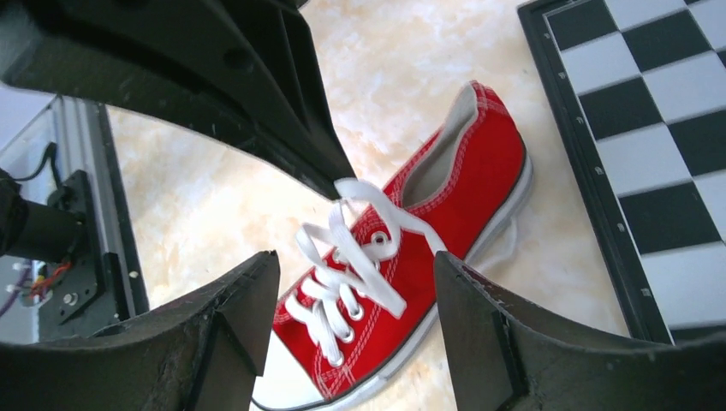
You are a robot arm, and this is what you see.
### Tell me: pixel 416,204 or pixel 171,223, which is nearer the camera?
Pixel 416,204

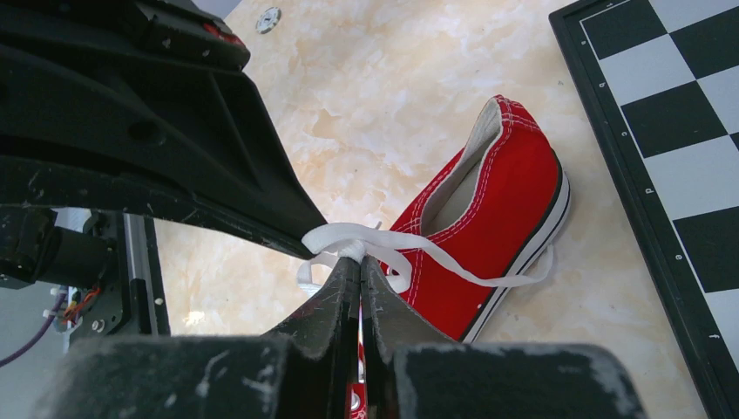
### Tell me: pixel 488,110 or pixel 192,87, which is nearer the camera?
Pixel 192,87

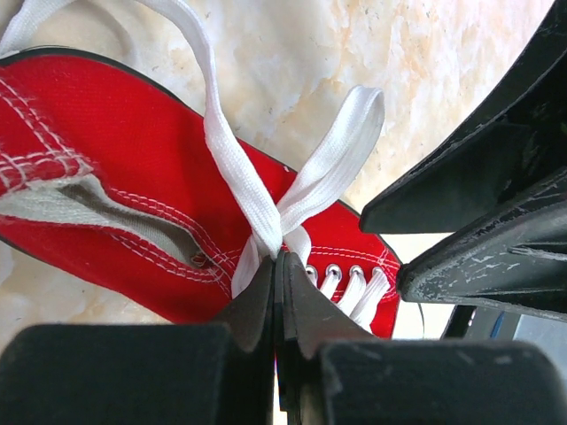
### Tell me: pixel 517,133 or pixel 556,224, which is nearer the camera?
Pixel 556,224

